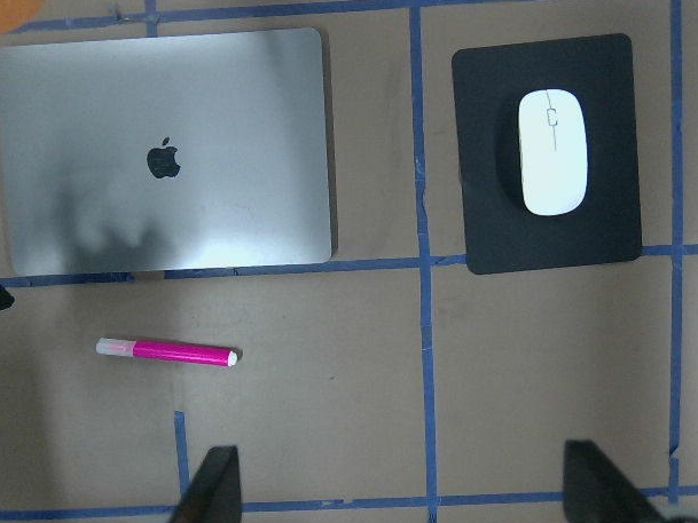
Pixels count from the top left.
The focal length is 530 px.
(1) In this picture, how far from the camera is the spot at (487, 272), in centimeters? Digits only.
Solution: 49.6
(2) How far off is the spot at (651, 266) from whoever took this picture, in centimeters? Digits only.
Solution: 49.1
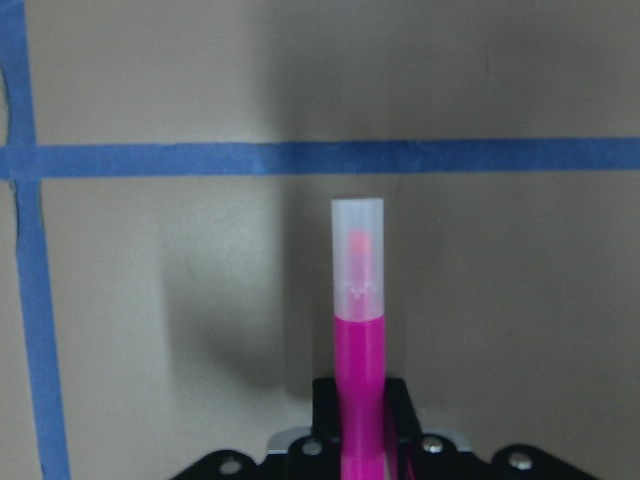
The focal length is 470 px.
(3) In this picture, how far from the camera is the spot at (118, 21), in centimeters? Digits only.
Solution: 13.6
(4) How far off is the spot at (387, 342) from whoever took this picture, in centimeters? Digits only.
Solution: 15.4
